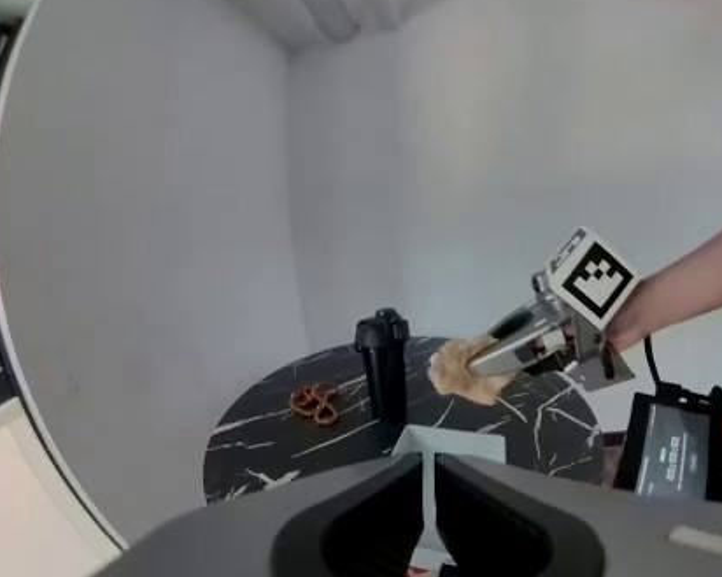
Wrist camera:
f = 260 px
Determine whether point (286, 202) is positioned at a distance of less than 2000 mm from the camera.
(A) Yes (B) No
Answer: A
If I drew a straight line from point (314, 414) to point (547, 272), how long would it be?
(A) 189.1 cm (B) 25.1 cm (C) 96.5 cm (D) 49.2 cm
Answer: D
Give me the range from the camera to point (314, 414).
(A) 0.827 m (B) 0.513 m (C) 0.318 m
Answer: B
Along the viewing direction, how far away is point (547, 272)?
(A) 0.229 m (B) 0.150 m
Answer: A
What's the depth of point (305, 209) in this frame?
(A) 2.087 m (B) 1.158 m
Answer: B
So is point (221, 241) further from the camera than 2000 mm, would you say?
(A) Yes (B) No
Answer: B
